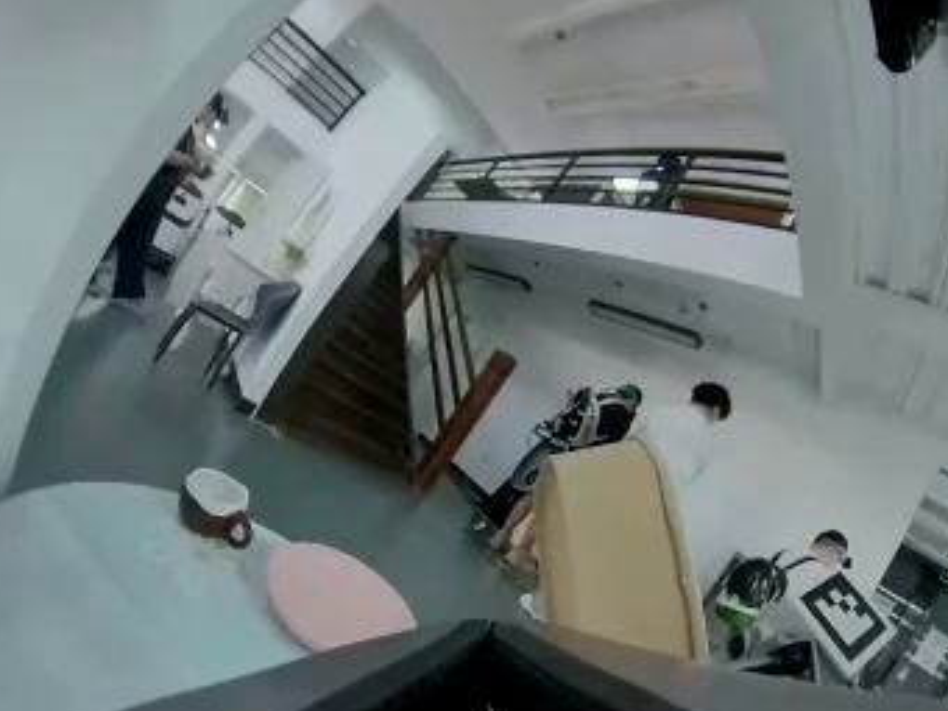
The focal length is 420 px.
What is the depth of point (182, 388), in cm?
207.0
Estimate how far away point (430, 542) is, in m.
2.637
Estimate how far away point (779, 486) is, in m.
2.743
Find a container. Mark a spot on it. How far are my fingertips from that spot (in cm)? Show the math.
Where the fingertips would meet: pixel (518, 611), depth ≈ 11.0 cm
Container: pixel (617, 539), depth ≈ 16.0 cm
Ahead = object depth - fingertip depth = 16.0 - 11.0 = 5.0 cm
Right of the fingertips ≈ 4.3 cm
Down from the fingertips ≈ -0.5 cm
Total distance = √(ahead² + right² + down²) = √(5.0² + 4.3² + (-0.5)²) = 6.6 cm
